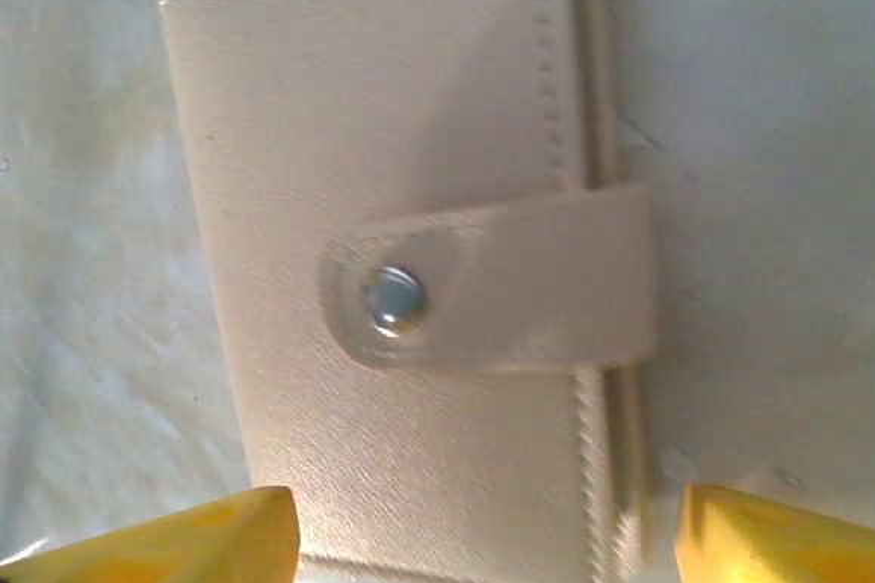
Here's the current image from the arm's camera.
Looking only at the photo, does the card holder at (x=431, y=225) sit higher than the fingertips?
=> Yes.
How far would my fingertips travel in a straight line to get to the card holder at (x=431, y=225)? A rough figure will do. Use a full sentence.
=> Right now, the card holder at (x=431, y=225) is 5 cm from the gripper tips.
